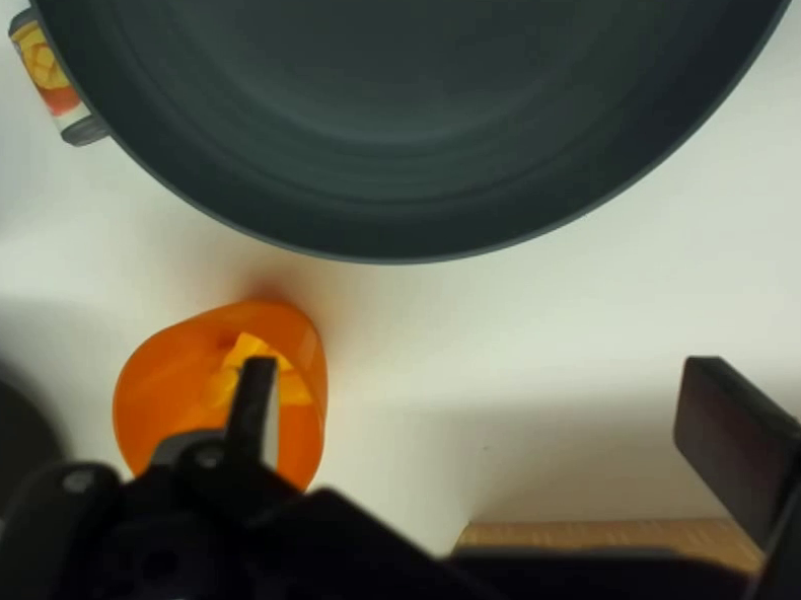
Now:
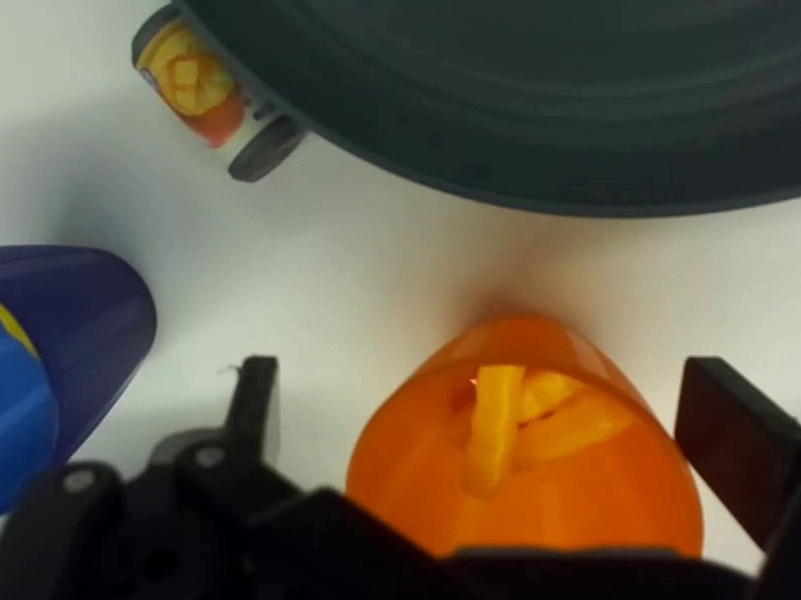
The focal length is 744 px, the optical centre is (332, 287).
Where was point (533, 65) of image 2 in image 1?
[274, 133]
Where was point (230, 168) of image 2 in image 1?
[62, 133]
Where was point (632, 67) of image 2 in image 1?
[331, 155]
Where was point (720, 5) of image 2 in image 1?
[390, 134]
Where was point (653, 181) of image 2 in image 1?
[309, 230]
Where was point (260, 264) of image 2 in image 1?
[71, 205]
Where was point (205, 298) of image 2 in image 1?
[23, 218]
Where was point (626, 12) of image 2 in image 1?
[338, 119]
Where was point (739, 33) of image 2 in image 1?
[394, 155]
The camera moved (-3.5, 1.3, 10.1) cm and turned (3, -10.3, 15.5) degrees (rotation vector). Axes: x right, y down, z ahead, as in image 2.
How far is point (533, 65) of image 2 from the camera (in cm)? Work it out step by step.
In image 1: (274, 133)
Lens distortion: small
Corrected for the turn = (274, 133) rotated by (-3, 10.3, -15.5) degrees = (373, 176)
Disparity in x = 373 - 533 = -160 px
Pixels from centre = 373 - 332 = 41 px
Depth = (focal length · move right - pixels from centre · move ahead) / disparity = (744 · (-3.5) - 41 · 10.1) / (-160) = (-2604 - 414.1) / (-160) = -3018.1 / (-160) = 18.9 cm
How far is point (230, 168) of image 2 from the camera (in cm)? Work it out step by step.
In image 1: (62, 133)
Lens distortion: small
Corrected for the turn = (62, 133) rotated by (-3, 10.3, -15.5) degrees = (181, 235)
Disparity in y = 235 - 168 = 67 px
Pixels from centre = 235 - 287 = -52 px
Depth = (focal length · move down - pixels from centre · move ahead) / disparity = (744 · 1.3 - (-52) · 10.1) / 67 = (967.2 - (-525.2)) / 67 = 1492.4 / 67 = 22.3 cm
